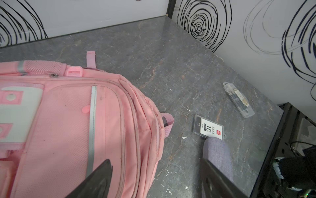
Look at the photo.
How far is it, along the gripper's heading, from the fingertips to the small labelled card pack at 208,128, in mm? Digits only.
186
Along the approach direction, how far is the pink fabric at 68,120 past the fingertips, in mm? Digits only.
110
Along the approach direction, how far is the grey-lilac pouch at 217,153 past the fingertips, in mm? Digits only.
114
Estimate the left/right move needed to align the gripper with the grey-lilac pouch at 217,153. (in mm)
right 142
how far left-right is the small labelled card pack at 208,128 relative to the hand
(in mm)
right 149
